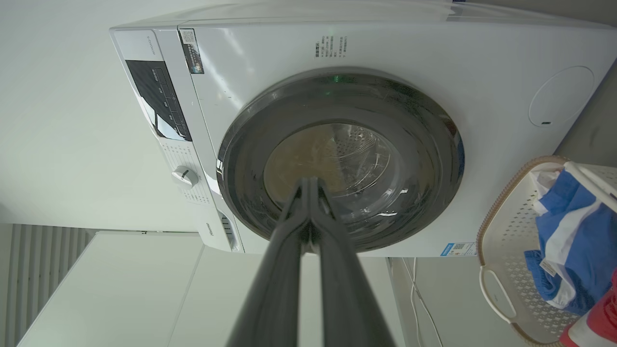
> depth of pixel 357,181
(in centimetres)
57.7
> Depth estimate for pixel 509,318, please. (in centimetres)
42.4
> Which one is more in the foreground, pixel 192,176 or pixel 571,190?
pixel 571,190
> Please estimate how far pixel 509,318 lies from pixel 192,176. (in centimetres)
69.5
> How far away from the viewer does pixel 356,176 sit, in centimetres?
56.5
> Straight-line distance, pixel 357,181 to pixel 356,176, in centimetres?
2.0
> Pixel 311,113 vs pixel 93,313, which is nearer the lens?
pixel 311,113
